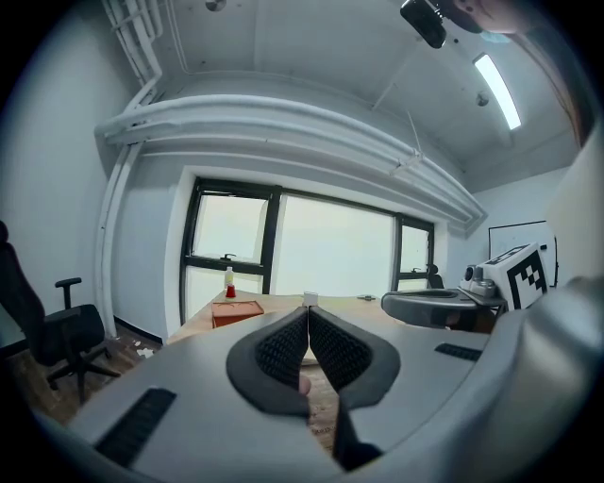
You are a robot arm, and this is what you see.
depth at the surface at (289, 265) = 1.5 meters
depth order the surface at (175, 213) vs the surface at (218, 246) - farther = The surface at (218, 246)
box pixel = (237, 311)
